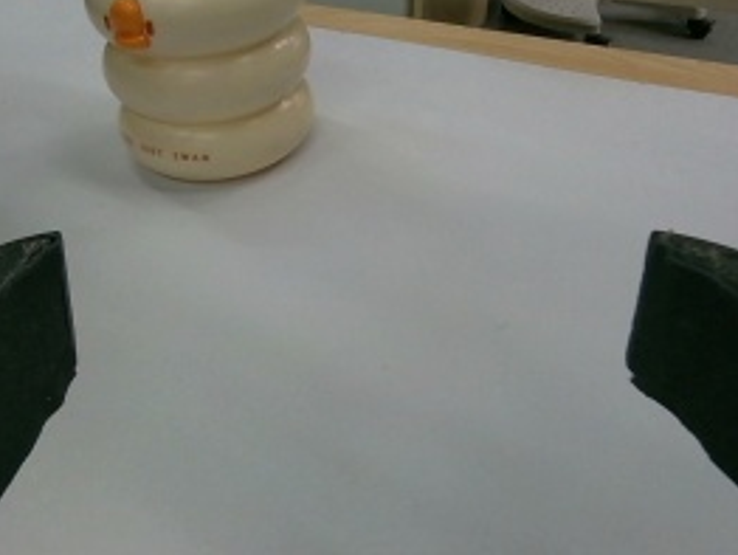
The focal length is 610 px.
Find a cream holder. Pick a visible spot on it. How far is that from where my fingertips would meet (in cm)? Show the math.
Where the fingertips would meet: at (345, 252), depth ≈ 11.2 cm
Cream holder: at (204, 29), depth ≈ 25.3 cm
Ahead = object depth - fingertip depth = 25.3 - 11.2 = 14.1 cm
Right of the fingertips ≈ -4.7 cm
Down from the fingertips ≈ -8.4 cm
Distance = √(ahead² + right² + down²) = √(14.1² + (-4.7)² + (-8.4)²) = 17.1 cm
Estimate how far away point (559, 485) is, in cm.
17.3
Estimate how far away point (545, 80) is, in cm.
37.0
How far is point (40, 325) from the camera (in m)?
0.082
